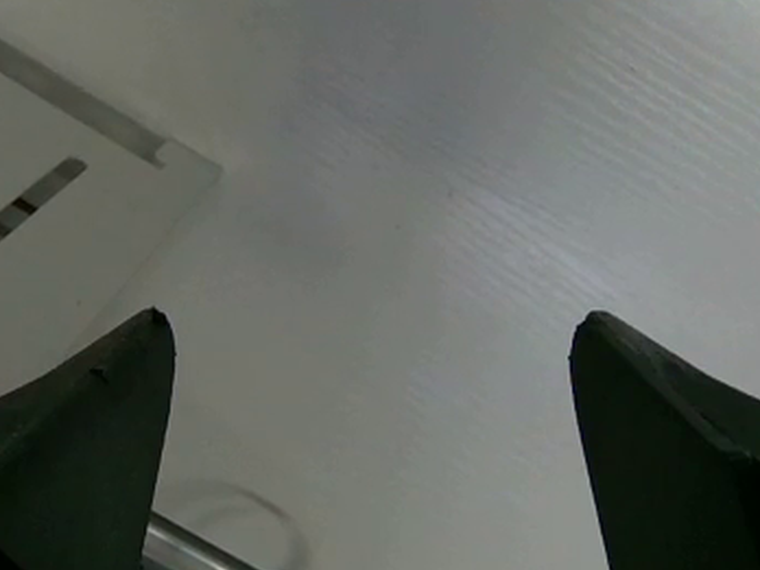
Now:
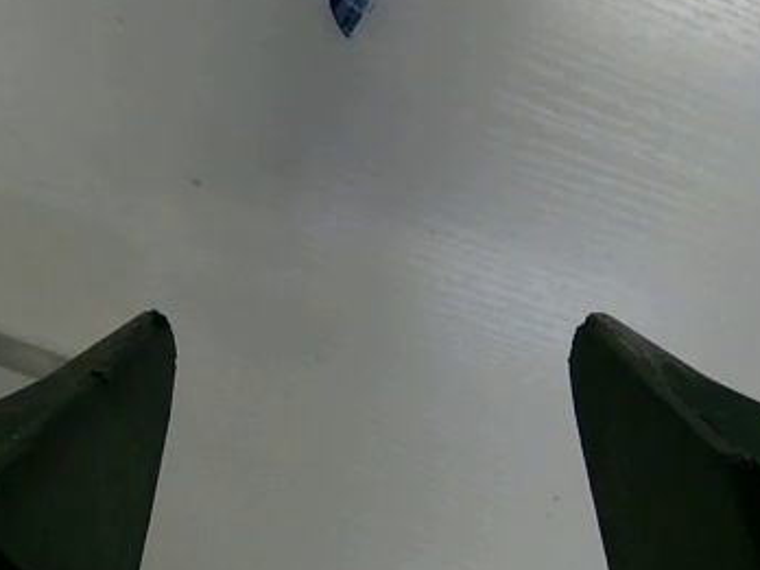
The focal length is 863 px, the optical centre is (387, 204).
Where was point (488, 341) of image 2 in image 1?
[655, 220]
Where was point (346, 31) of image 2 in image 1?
out of view
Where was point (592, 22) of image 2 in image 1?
out of view
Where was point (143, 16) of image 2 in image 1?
out of view
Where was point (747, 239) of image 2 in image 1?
out of view
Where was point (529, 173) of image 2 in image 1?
out of view
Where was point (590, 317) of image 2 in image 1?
on the gripper
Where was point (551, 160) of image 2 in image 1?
out of view
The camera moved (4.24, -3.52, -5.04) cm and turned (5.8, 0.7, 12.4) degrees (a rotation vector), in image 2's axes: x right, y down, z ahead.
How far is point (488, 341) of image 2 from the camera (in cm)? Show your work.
Match in image 1: (655, 220)
Lens distortion: small
Corrected for the turn = (655, 220) rotated by (-5.8, -0.7, -12.4) degrees = (651, 250)
Disparity in x = 651 - 488 = 163 px
Pixels from centre = 651 - 387 = 264 px
Depth = (focal length × move right - pixels from centre × move ahead) / disparity = (863 × 4.24 - 264 × (-5.04)) / 163 = (3659.12 - (-1330.56)) / 163 = 4989.68 / 163 = 30.6 cm
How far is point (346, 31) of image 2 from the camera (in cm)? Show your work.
Match in image 1: out of view, so can't triangulate
Depth ≈ 26.1 cm
